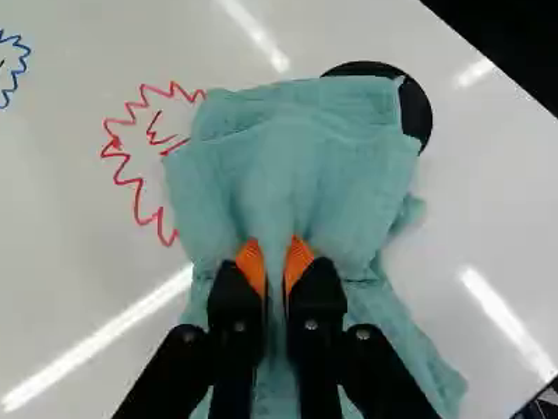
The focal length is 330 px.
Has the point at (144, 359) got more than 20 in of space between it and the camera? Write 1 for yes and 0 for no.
0
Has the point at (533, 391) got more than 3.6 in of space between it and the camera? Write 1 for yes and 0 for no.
1
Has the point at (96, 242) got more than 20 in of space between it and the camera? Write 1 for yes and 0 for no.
0
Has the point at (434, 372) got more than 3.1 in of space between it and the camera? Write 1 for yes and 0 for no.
1
